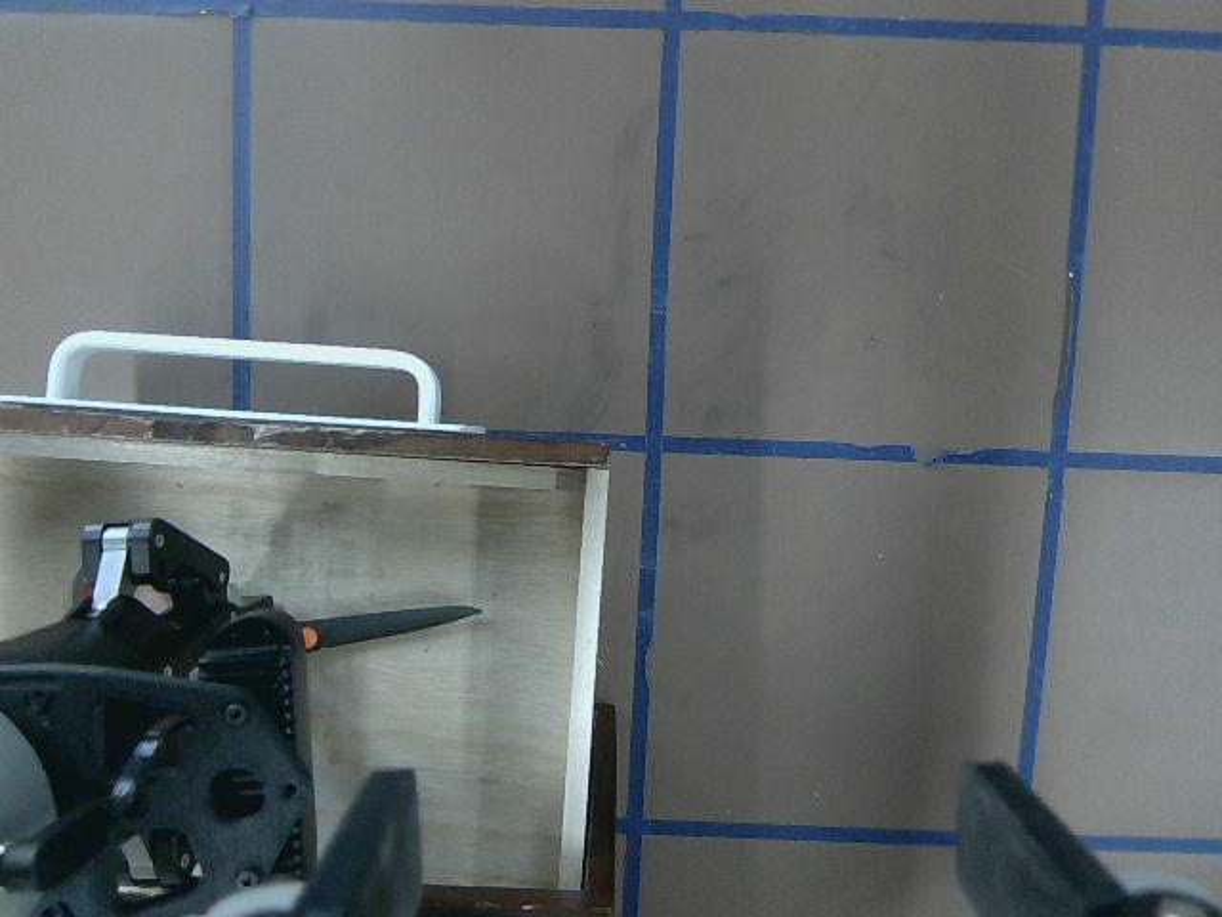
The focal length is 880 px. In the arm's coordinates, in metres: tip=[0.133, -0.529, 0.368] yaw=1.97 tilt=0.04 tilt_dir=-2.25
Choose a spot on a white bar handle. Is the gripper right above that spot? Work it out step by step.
White bar handle: at (65, 367)
Going straight down, the gripper lands at: (649, 520)
Offset right in the image ≈ -0.296 m
Offset up in the image ≈ 0.093 m
Image right, in the arm's axes = (cos(yaw), sin(yaw)) = (cos(1.97), sin(1.97)) = (-0.389, 0.921)
Image up, in the arm's axes = (-sin(yaw), cos(yaw)) = (-0.921, -0.389)
Move = offset right × image right + offset up × image up = -0.296 × (-0.389, 0.921) + 0.093 × (-0.921, -0.389) = (0.029, -0.309) m
Target = tip + move = (0.133, -0.529) + (0.029, -0.309) = (0.162, -0.838) m
Distance to move = √(0.029² + (-0.309)²) = 0.310 m
Lined up (within 0.02 m)? 0.310 ≥ 0.02, so no
